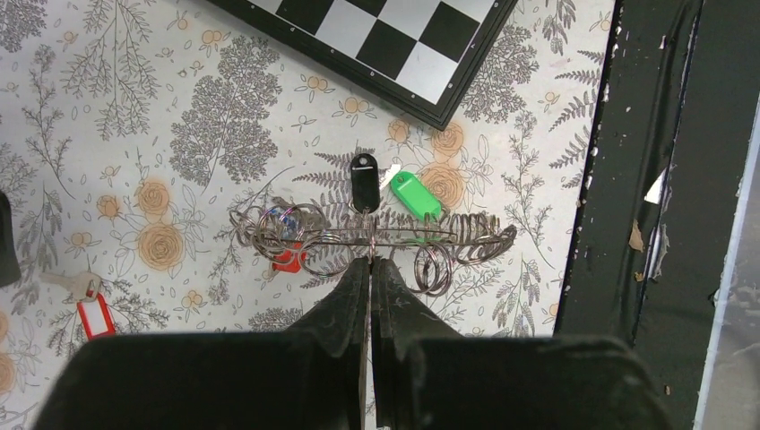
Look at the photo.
To reach the red-tagged key near [291, 263], which way would the red tag near [93, 309] need to slide across the image, right or left?
A: right B: left
A
To get to the green tag near [418, 199] in this view, which way must the red-tagged key near [291, 263] slide, left or right?
A: left B: right
B
Tell me if the red tag near [93, 309] is up or down from the green tag near [418, 199] in this photo.
A: down B: up
A
Picture-wise, is the black-and-white chessboard near [407, 47] up or down from the black tag near [365, 174]?
A: up B: down
A
Which way along the image's horizontal axis does the black tag near [365, 174] need to go to meet the red tag near [93, 309]? Select left or right.
A: left B: right
A
